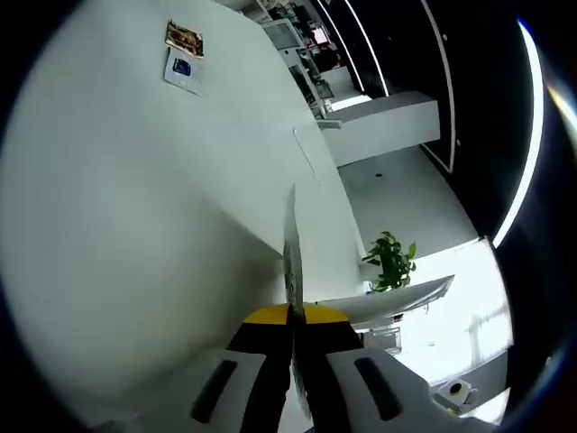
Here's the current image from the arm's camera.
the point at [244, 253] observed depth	17.1 cm
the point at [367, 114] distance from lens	240.4 cm
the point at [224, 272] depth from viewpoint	14.1 cm
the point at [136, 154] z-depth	8.8 cm
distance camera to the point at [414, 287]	15.5 cm
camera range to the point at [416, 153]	328.5 cm
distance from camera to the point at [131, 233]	7.9 cm
